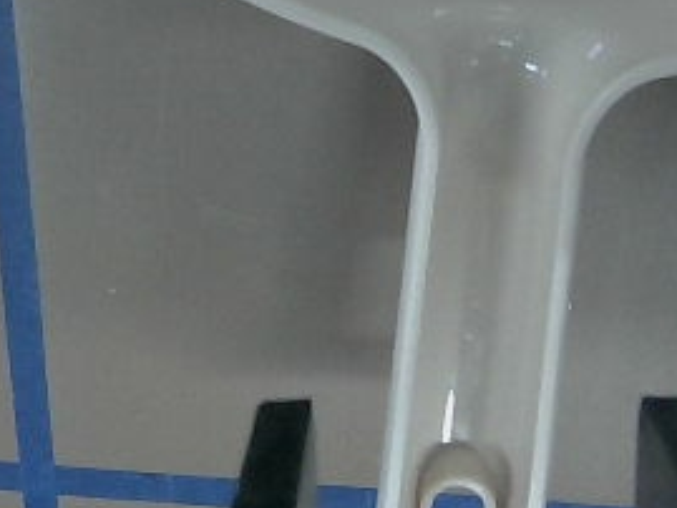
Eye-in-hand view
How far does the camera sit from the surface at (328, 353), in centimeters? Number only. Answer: 30.5
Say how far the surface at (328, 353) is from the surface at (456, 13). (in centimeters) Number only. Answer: 12.2
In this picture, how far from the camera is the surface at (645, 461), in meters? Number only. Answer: 0.154
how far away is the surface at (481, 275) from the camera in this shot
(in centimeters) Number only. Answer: 20.5
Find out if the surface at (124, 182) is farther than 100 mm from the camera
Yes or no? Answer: yes
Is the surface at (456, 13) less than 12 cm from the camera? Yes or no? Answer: no
